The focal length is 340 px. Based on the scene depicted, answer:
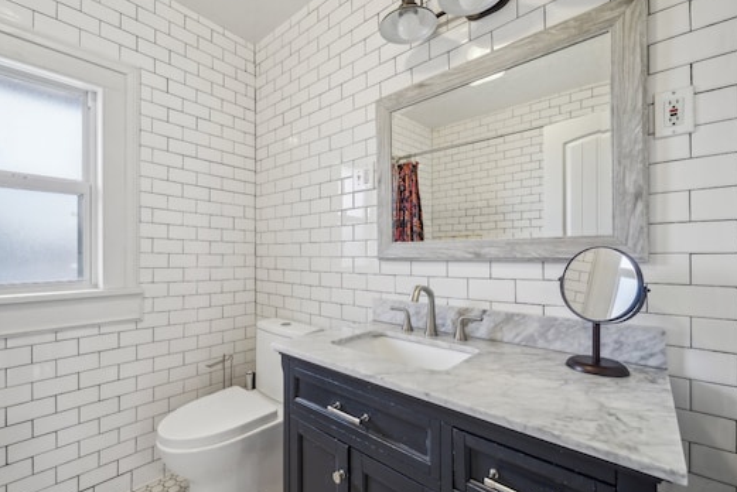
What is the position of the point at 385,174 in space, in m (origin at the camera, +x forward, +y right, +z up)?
(1.68, 0.07, 0.34)

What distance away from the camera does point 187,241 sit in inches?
77.9

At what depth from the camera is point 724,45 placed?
1026mm

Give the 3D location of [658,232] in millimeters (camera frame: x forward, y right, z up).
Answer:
(1094, 836, 35)

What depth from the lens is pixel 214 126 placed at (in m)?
2.13

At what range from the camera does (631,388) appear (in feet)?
2.96

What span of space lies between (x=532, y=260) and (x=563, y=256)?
104mm

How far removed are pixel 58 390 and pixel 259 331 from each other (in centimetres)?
99

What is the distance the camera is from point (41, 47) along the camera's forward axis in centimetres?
149

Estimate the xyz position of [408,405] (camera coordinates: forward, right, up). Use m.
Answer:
(0.90, 0.10, -0.42)

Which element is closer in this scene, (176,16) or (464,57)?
(464,57)

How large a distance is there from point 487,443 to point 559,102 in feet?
3.70

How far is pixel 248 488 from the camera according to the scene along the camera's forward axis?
1559 mm

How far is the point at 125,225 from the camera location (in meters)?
1.72

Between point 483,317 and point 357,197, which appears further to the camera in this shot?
point 357,197

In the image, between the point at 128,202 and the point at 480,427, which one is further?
the point at 128,202

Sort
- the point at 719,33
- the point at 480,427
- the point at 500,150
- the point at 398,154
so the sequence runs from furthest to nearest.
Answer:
the point at 398,154 → the point at 500,150 → the point at 719,33 → the point at 480,427

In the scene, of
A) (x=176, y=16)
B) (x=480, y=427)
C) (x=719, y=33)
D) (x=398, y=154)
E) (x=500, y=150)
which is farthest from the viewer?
(x=176, y=16)

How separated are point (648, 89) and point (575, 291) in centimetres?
64

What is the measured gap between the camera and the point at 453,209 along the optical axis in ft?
4.92

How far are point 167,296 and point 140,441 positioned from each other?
0.81 meters

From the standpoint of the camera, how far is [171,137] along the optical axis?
1920 millimetres

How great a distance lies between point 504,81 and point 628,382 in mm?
1082
